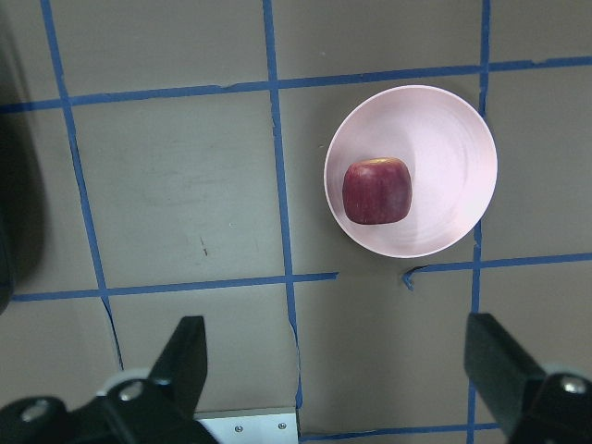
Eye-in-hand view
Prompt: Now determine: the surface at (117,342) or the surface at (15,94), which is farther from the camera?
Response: The surface at (117,342).

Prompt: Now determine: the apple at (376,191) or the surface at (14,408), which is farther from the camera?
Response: The apple at (376,191).

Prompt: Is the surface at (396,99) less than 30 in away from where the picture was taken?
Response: Yes.

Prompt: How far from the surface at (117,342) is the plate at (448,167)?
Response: 19 in.

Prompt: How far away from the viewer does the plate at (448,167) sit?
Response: 20 in.

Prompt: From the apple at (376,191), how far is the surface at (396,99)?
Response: 4 in.

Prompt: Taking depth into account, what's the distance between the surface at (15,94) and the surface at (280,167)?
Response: 12 in.

